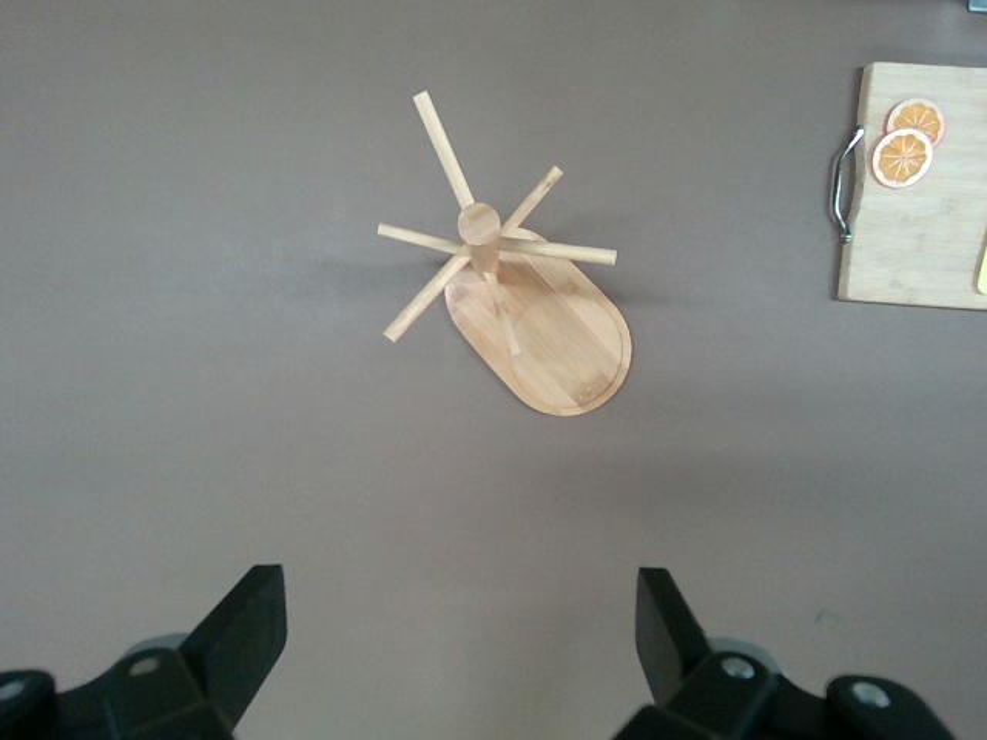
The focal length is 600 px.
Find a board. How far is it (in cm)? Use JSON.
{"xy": [913, 253], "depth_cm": 61.2}
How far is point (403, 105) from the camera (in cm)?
61.0
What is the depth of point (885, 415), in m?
0.643
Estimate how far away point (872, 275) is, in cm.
61.3
